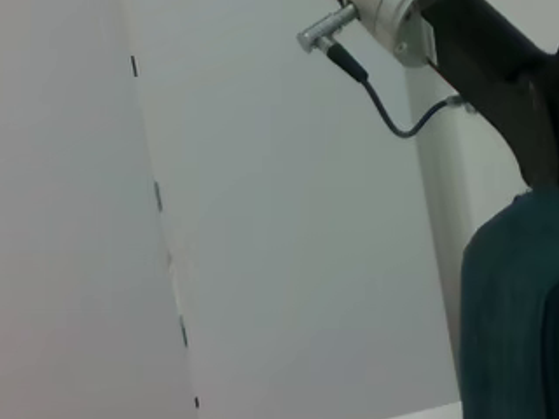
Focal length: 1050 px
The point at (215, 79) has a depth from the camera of 1.38 metres.
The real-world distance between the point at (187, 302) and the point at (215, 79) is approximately 0.30 metres.
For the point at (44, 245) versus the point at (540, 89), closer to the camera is the point at (540, 89).
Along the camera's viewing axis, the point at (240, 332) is 1.43 metres out.
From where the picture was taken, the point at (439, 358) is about 1.40 metres away.
